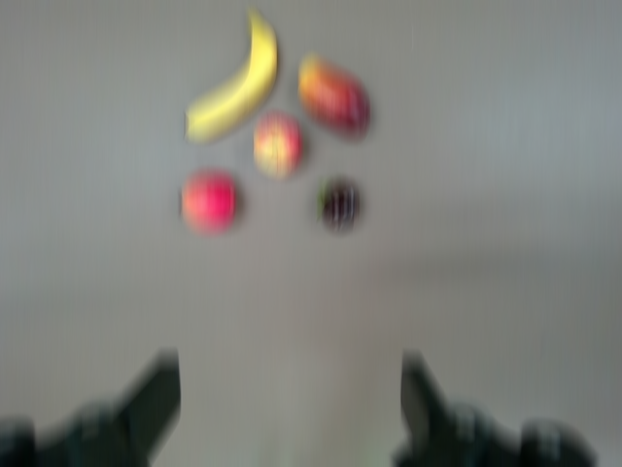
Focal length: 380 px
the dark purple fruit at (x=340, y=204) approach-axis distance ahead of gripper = 389mm
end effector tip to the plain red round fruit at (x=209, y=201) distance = 419mm
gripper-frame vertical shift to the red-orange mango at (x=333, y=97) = up: 222mm
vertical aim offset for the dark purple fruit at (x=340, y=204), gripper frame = up: 76mm
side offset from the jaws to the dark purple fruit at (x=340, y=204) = right: 48mm
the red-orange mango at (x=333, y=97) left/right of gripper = right
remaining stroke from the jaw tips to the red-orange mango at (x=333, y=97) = 373mm
